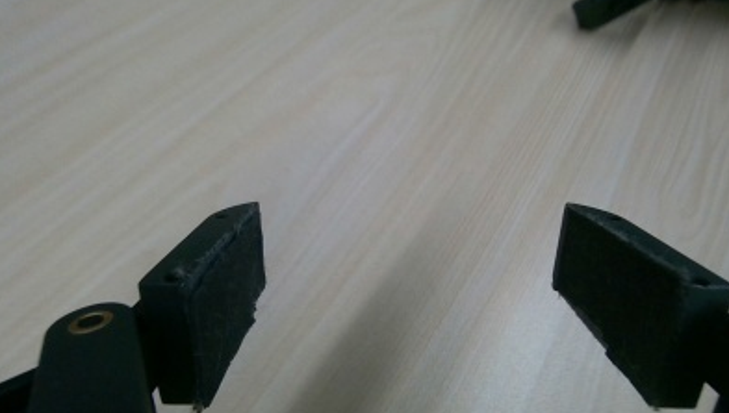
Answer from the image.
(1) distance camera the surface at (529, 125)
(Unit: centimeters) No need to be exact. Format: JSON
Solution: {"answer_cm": 21}
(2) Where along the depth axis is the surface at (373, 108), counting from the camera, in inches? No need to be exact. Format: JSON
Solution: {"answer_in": 8}
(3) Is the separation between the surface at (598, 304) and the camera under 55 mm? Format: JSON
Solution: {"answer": false}
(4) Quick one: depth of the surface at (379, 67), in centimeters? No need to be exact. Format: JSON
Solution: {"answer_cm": 22}
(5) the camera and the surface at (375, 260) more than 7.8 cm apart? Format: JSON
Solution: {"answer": true}
